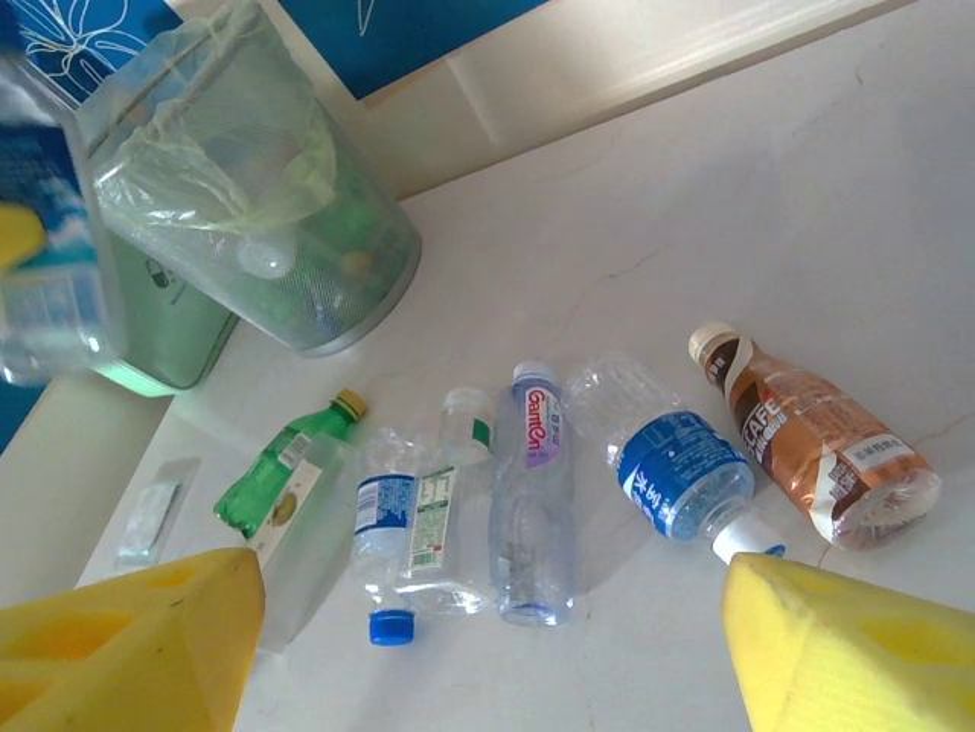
To get the brown bottle near <844, 468> out of the picture by the shortest sideways route, do I slide it right or left?
1: left 2: right
Answer: 2
To retreat from the brown bottle near <844, 468>, should a gripper at the image's centre head left or right in the picture?
1: right 2: left
Answer: 2
